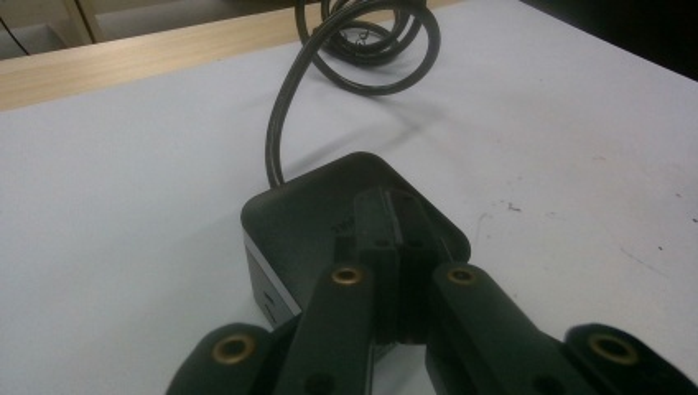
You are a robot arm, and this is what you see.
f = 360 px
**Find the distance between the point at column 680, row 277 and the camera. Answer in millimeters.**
about 197 millimeters

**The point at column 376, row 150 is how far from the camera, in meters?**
about 0.229 meters

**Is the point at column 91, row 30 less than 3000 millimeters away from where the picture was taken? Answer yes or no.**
yes

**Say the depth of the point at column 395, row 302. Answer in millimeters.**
about 77 millimeters

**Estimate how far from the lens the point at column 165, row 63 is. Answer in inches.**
about 11.6 inches

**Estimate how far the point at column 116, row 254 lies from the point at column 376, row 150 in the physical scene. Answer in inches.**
about 5.9 inches

